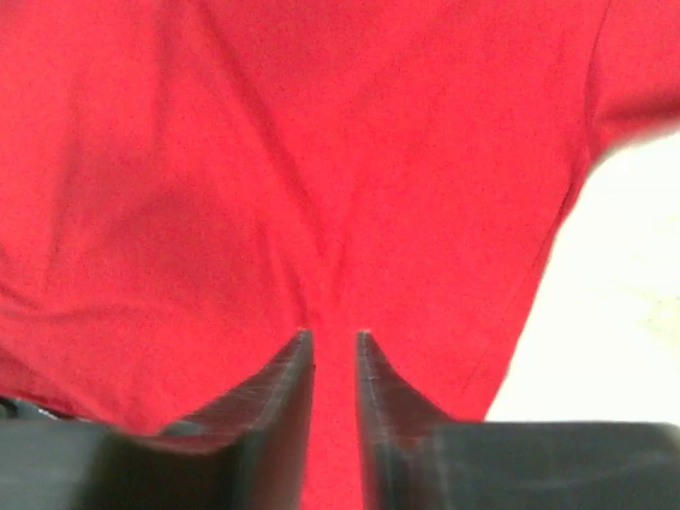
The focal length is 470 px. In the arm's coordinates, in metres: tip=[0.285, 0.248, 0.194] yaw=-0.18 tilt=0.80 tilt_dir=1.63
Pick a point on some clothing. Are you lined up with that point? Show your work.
Clothing: pixel (204, 179)
Going straight down, the gripper lands at: (408, 286)
Gap right in the image ≈ -0.150 m
Gap up in the image ≈ 0.075 m
Image right, in the arm's axes = (cos(yaw), sin(yaw)) = (cos(-0.18), sin(-0.18)) = (0.984, -0.179)
Image up, in the arm's axes = (-sin(yaw), cos(yaw)) = (0.179, 0.984)
Move = gap right * image right + gap up * image up = -0.150 * (0.984, -0.179) + 0.075 * (0.179, 0.984) = (-0.134, 0.101) m
Goal = tip + move = (0.285, 0.248) + (-0.134, 0.101) = (0.151, 0.349) m
Distance to move = sqrt((-0.134)^2 + 0.101^2) = 0.168 m
Lined up (within 0.02 m)? 0.168 >= 0.02, so no
